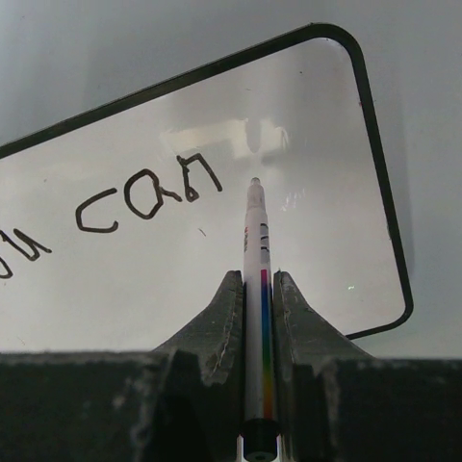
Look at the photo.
depth of the marker located at (261, 428)
No need to be exact. 8 centimeters
How far away does the whiteboard located at (77, 226) sit from the point where this was shot? No need to be exact. 23 centimeters
Say whether the arm needs to shift left or right to align with the whiteboard located at (77, 226). Left
